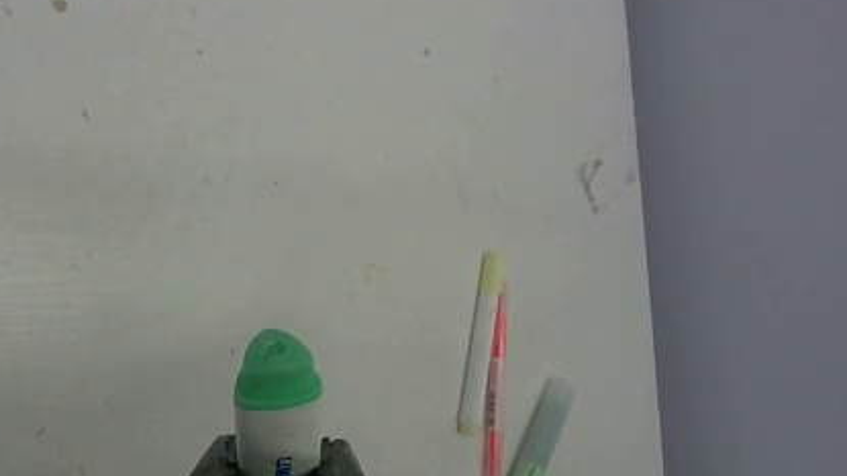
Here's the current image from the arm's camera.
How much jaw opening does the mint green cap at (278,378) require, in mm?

11 millimetres

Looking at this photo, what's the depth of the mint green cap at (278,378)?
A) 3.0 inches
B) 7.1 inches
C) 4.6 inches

C) 4.6 inches

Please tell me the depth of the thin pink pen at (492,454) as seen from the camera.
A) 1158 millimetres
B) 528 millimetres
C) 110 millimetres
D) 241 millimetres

B) 528 millimetres

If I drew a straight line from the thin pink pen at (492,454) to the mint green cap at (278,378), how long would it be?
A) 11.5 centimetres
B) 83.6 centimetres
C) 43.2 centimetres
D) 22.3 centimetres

C) 43.2 centimetres

